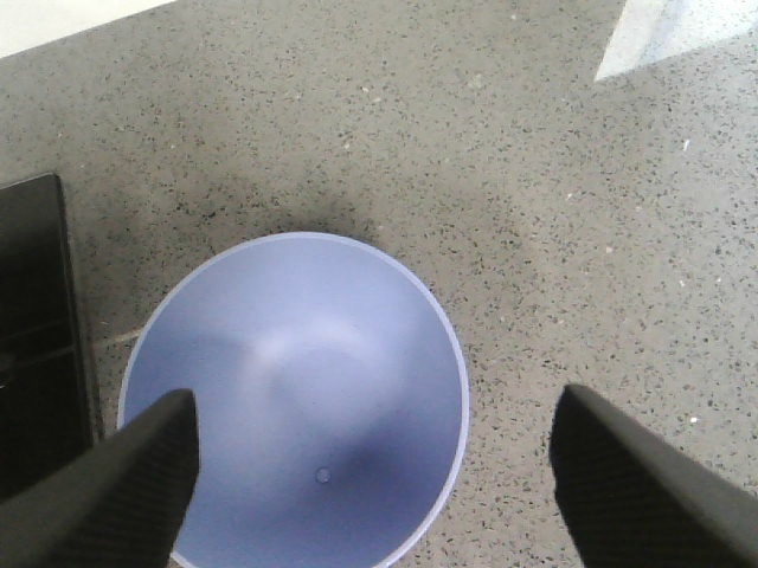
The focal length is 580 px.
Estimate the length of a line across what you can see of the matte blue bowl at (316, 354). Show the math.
Actual size ≈ 14.8 cm
Opposite edges: (121, 400), (468, 400)
Size in pixels = 468 - 121 = 347 px
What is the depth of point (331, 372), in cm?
31.5
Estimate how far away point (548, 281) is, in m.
0.33
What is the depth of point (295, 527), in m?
0.27
